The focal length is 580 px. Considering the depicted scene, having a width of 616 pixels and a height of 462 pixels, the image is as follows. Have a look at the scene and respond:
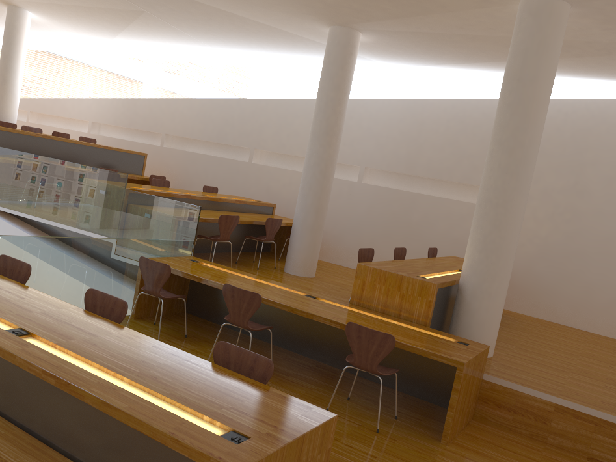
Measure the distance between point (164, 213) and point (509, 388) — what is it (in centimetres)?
393

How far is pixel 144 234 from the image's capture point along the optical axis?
650 cm

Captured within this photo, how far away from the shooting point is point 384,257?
356 inches

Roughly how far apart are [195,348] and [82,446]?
2.67m

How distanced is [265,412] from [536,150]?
367 cm

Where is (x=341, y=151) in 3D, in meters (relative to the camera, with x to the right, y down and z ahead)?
(0.55, -1.30, 9.44)

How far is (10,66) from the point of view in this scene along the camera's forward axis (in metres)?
10.9

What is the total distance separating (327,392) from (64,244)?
2.56m

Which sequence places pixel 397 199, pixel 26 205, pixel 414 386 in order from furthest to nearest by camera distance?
pixel 397 199 → pixel 26 205 → pixel 414 386

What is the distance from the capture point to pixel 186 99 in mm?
11123

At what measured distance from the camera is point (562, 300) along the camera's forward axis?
776 cm

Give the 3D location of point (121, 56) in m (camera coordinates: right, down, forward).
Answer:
(-3.96, -3.71, 12.21)

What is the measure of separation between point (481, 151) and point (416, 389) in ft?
14.8

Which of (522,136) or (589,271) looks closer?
(522,136)

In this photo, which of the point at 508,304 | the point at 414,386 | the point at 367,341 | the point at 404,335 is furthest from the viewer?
the point at 508,304

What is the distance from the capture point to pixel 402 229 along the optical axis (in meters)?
8.90

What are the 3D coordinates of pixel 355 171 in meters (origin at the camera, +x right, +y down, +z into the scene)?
(0.78, -0.98, 9.55)

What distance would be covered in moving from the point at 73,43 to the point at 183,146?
3.82 meters

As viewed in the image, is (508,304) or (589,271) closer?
(589,271)

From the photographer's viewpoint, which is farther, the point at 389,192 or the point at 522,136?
the point at 389,192

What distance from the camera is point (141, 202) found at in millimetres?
6518

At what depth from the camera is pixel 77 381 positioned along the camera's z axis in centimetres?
247

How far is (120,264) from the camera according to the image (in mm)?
5459
